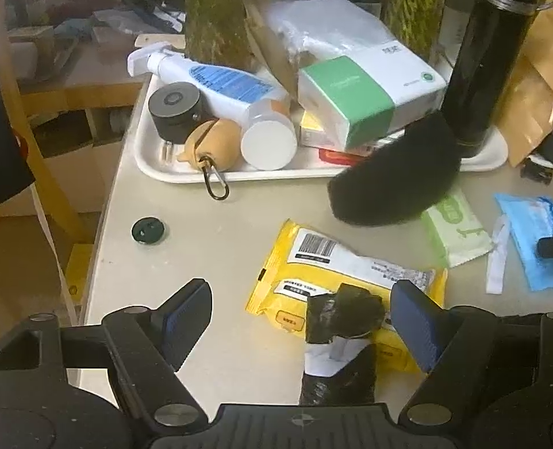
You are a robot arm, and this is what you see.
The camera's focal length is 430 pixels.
Relative to the camera, the yellow pack at column 281, row 272 sits at a depth of 0.317 m.
The spot at pixel column 496, row 130 and the spot at pixel column 172, row 387 are 0.524 m apart.
The distance between the lens and the spot at pixel column 542, row 327 is 0.084 m.
Of the spot at pixel column 432, row 177 and the spot at pixel column 496, row 130, the more distant from the viewpoint is the spot at pixel column 496, row 130.
In camera coordinates, the spot at pixel column 172, row 387 has a depth of 0.072 m.
Of the spot at pixel column 219, row 175 and the spot at pixel column 431, row 22, the more distant from the viewpoint is the spot at pixel column 431, row 22.
Relative to the camera, the spot at pixel column 367, row 180 sits at a depth of 0.369 m.
